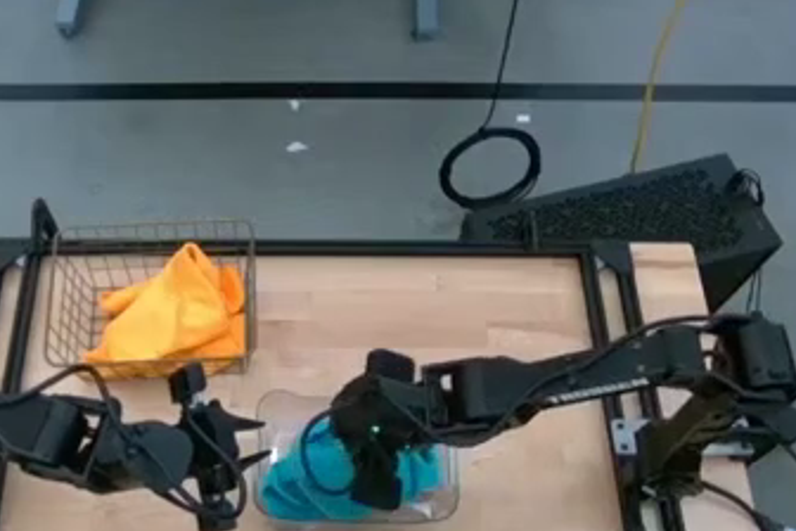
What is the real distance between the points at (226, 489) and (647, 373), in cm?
42.8
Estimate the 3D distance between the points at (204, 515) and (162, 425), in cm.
15.0
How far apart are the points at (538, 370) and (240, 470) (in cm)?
33.0
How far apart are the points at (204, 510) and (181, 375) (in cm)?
14.6
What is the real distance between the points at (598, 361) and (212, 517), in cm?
41.0
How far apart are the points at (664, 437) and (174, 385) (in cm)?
57.1
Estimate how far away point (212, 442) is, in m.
0.742
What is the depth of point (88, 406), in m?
0.726
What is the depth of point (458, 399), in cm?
75.0
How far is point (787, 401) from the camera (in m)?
0.664
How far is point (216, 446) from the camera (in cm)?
73.9
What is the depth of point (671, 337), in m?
0.667
